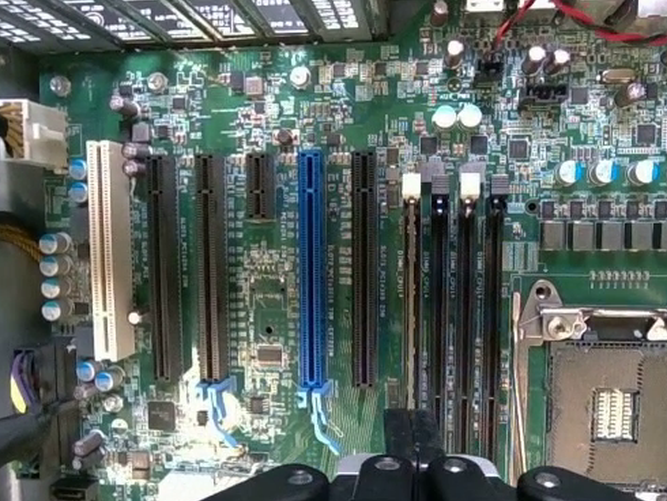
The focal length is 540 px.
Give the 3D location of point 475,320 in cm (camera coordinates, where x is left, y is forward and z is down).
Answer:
(-5.4, 20.1, 2.7)

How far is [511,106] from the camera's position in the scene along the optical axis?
197mm

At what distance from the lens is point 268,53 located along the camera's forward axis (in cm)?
21.1

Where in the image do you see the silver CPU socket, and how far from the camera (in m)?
[614, 403], 0.194 m

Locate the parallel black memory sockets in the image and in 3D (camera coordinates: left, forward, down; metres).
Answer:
(466, 309), at (-0.051, 0.201, 0.023)

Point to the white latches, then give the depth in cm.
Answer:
(411,187), 19.0 cm

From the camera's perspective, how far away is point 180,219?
219mm

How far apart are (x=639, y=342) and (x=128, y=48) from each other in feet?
0.744

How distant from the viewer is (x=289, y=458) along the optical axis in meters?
0.218

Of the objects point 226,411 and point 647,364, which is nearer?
point 647,364

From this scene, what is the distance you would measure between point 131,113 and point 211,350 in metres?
0.099

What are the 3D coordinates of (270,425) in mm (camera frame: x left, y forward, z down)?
(26, 218, 72)

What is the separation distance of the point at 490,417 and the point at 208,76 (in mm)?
172

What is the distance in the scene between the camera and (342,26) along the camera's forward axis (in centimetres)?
19.1

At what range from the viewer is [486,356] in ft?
0.659

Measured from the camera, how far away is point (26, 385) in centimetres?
19.4

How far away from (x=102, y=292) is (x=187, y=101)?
8.1 centimetres

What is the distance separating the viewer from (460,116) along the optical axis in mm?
196
